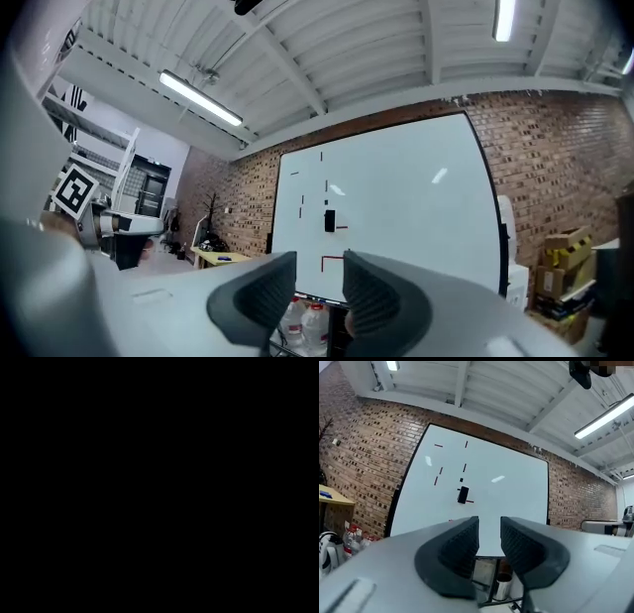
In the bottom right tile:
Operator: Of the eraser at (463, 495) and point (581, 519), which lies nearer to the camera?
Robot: The eraser at (463, 495)
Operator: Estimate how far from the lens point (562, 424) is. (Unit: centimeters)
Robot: About 158.9 cm
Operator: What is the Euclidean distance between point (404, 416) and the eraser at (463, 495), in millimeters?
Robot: About 1718 mm
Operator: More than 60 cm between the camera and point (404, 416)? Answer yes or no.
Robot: Yes
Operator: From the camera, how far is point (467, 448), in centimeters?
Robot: About 82.1 cm
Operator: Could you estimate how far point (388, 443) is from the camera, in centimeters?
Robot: About 133.1 cm
